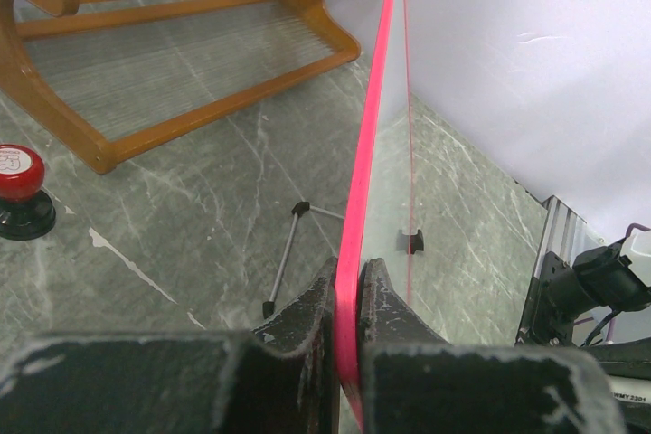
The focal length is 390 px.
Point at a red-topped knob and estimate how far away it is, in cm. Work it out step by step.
Pixel: (17, 169)
Endpoints: (17, 146), (17, 201)
Apparent span = 201 - 146 = 55 px
True span: about 3.9 cm
Depth = focal length * true span / apparent span = 390 * 3.9 / 55 = 27.7 cm
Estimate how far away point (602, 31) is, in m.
0.631
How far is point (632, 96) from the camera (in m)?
0.660
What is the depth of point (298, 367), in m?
0.046
